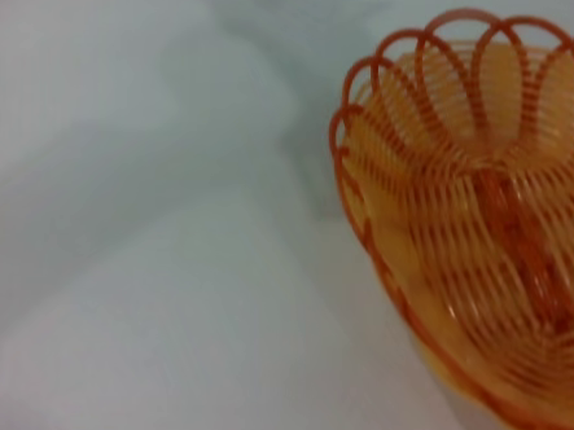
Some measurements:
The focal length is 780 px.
### quick check: the surface at (162, 4) or the surface at (344, 288) closer to cam?
the surface at (344, 288)

### quick check: the surface at (101, 413) or the surface at (232, 242) closer to cam?
the surface at (101, 413)

### Depth of the surface at (315, 402) from the viewer?
about 285 millimetres

### What depth does the camera see the surface at (182, 372) at?
about 298 millimetres

### The surface at (135, 391): less than 200 millimetres from camera? (Y/N)
N

